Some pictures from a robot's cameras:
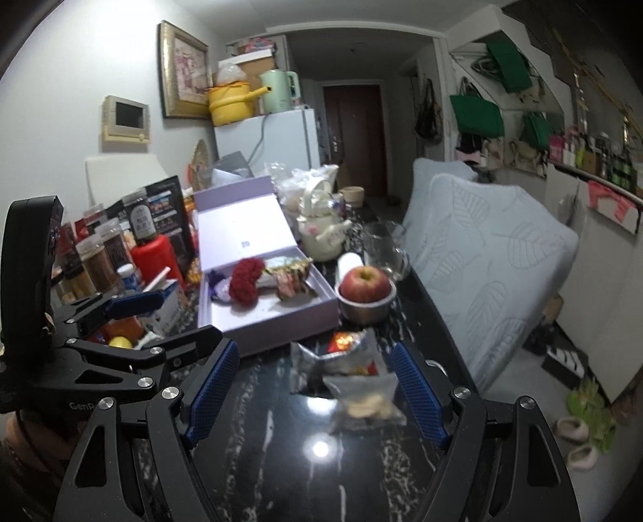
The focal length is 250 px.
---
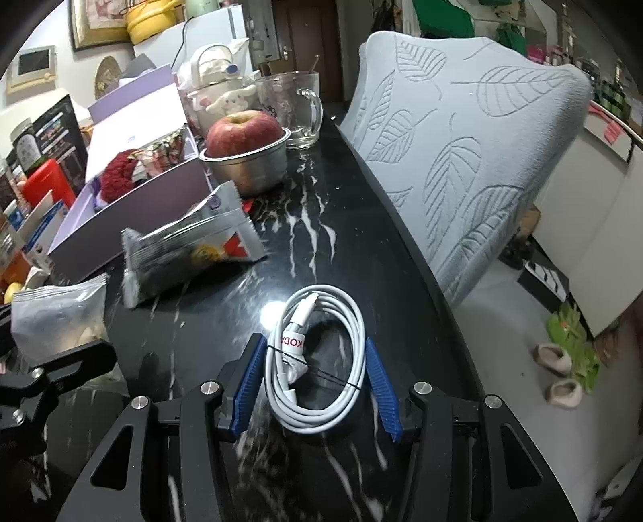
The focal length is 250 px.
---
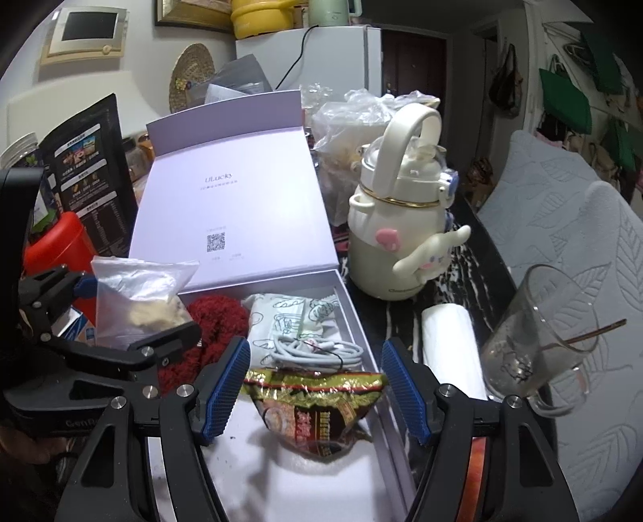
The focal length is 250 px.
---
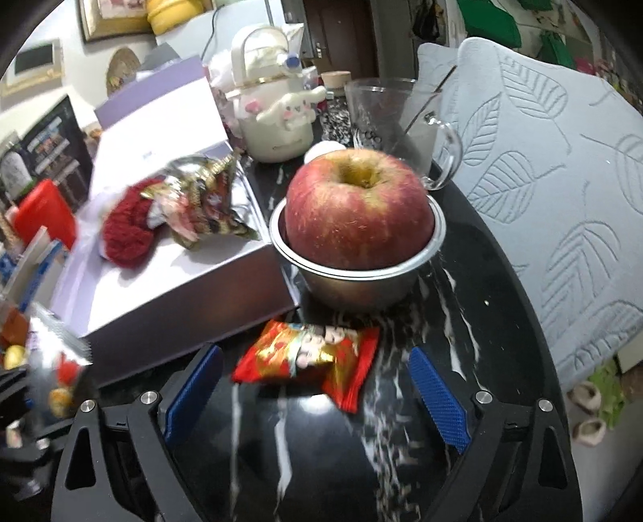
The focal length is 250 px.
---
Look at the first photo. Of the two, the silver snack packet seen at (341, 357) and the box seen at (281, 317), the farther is the box.
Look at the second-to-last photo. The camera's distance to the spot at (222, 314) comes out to 7in.
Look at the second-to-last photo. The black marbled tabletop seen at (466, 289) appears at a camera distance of 11in.
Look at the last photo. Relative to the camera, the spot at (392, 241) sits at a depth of 4in.
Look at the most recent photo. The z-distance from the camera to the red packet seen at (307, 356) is 4in.
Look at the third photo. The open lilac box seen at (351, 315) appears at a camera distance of 8in.
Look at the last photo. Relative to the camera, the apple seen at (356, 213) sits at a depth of 4in.
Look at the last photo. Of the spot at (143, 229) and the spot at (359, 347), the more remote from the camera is the spot at (143, 229).
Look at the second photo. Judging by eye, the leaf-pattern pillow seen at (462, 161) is 9in from the camera.
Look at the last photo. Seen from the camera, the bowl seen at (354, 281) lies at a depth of 4in.
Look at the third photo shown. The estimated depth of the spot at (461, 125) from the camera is 91in.
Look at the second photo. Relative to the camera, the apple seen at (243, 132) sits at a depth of 7in.
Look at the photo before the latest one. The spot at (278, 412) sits 5in from the camera.
